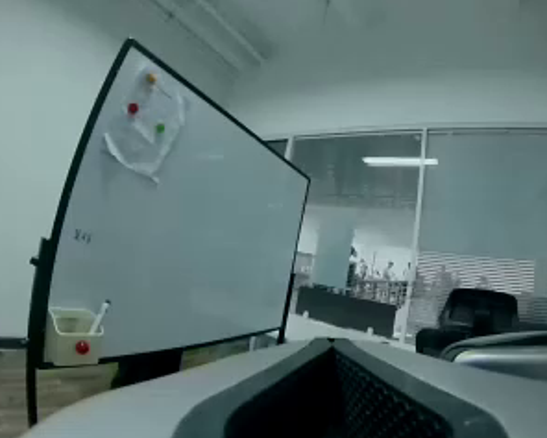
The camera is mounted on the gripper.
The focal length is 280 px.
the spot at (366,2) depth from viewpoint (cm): 210
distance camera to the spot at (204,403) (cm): 7
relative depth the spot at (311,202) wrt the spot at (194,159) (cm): 139
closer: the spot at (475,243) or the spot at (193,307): spot at (193,307)
